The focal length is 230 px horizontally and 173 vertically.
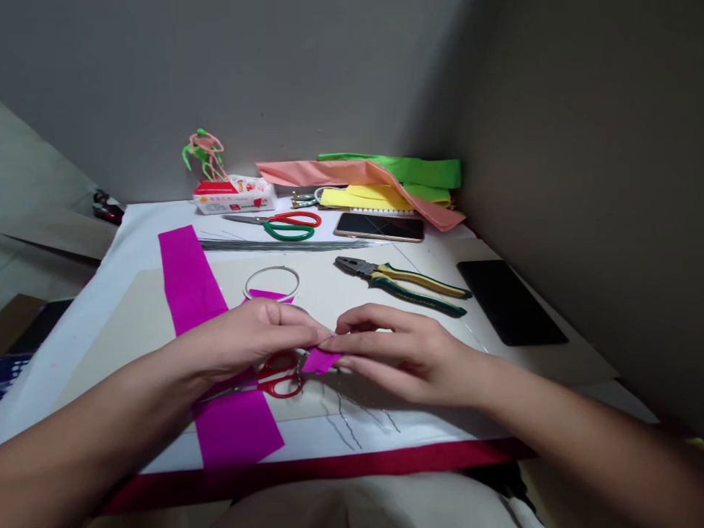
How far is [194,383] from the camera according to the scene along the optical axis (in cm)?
15.2

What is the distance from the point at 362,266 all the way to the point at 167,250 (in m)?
0.367

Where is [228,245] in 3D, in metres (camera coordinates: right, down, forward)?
(-0.237, -0.049, 0.421)

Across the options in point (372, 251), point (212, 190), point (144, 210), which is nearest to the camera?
point (372, 251)

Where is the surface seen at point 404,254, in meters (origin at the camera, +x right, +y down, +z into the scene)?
(0.087, -0.020, 0.395)

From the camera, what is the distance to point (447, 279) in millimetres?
358

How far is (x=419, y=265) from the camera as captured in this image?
376 millimetres

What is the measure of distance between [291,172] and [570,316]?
1.912ft

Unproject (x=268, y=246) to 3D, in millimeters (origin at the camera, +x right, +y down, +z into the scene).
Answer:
(-158, -44, 418)

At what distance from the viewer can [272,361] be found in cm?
25.4

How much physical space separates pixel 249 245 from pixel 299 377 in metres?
0.306

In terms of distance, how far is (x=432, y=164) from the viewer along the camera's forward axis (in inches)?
19.00

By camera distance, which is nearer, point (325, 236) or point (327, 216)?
point (325, 236)

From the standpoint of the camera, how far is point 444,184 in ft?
1.563

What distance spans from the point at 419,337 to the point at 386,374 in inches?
1.80

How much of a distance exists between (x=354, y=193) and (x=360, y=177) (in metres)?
0.051

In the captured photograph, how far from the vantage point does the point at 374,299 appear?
33.1 cm

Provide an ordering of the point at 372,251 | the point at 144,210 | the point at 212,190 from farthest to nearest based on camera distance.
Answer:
the point at 144,210 > the point at 212,190 > the point at 372,251

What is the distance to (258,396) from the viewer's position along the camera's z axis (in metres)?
0.233

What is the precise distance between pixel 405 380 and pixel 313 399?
0.131 metres

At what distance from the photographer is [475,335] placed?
11.75 inches

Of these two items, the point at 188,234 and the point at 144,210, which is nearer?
the point at 188,234
